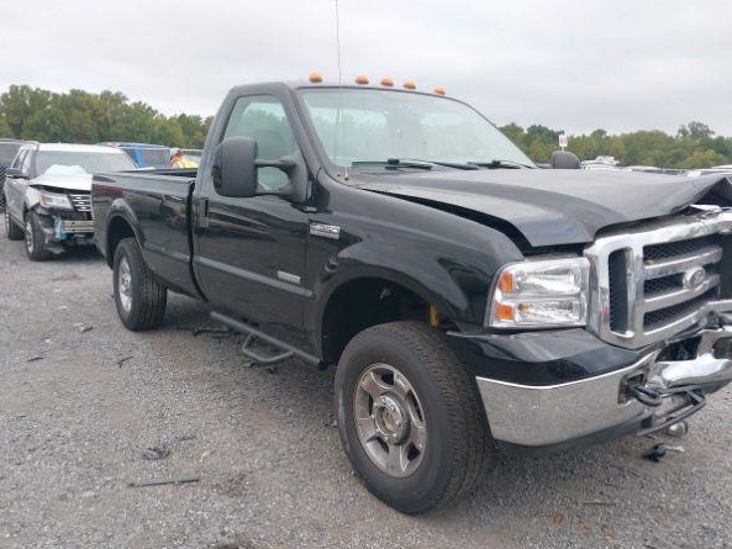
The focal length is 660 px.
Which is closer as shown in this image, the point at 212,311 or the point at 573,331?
the point at 573,331

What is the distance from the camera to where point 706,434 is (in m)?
3.86

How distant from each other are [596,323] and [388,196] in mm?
1097

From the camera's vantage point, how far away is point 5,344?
217 inches

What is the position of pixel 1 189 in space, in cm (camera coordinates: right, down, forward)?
(-895, -209, 1622)

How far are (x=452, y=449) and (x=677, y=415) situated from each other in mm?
1000

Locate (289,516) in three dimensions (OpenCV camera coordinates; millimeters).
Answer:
(-347, 1096, 2987)

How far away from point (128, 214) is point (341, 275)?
9.94 ft

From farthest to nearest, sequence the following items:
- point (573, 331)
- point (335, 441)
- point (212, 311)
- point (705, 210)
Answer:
point (212, 311), point (335, 441), point (705, 210), point (573, 331)

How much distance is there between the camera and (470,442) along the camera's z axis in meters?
2.68

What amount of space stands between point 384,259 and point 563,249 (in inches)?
29.7

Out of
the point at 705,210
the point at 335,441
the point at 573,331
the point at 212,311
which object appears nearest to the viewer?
the point at 573,331

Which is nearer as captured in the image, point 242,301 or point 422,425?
point 422,425

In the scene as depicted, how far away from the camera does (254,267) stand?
3.92m

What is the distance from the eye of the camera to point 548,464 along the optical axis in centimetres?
351

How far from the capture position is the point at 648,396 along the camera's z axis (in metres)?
2.58

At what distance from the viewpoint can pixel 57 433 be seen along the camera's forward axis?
3780 mm

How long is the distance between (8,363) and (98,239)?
1754mm

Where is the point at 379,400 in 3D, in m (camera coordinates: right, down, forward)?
(0.06, 0.58, 3.05)

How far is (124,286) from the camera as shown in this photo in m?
5.99

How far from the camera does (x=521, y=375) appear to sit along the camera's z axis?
8.01 ft

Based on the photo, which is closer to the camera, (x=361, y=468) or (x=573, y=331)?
(x=573, y=331)

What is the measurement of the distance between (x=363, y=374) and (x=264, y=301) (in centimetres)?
102
